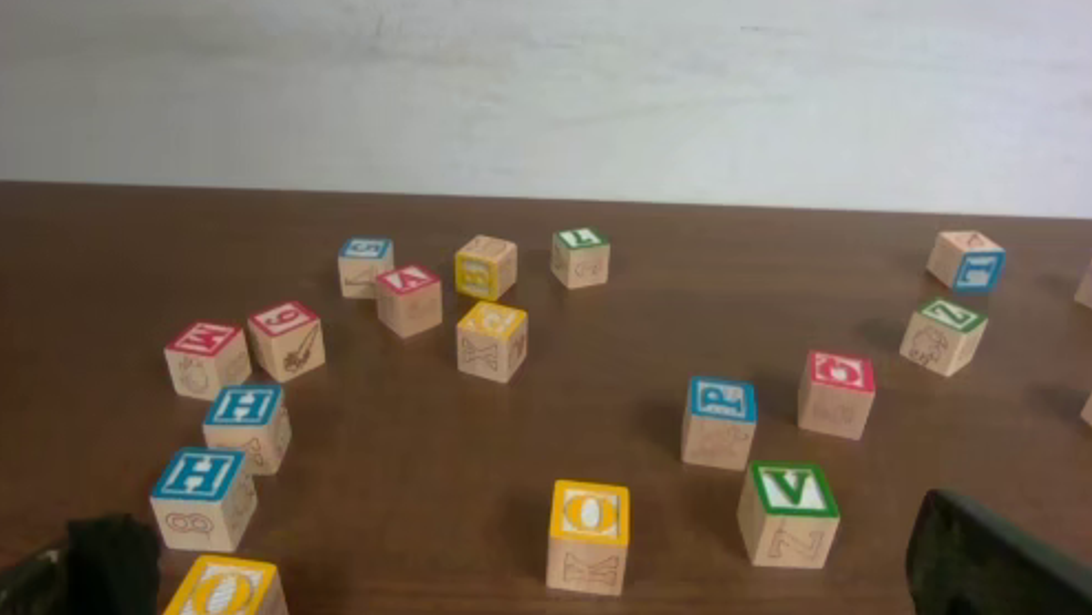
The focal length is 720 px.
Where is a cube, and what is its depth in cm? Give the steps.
Pixel: (788, 512)
Edges: (789, 463), (789, 567)
Size in the image = 567 - 463 = 104 px
Actual size ~ 4.2 cm
Depth = focal length * actual size / size in the image = 720 * 4.2 / 104 = 29.1 cm
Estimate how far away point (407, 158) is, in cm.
63.9
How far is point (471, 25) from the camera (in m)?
0.576
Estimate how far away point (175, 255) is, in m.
0.552
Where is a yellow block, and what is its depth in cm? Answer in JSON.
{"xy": [228, 582], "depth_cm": 25.6}
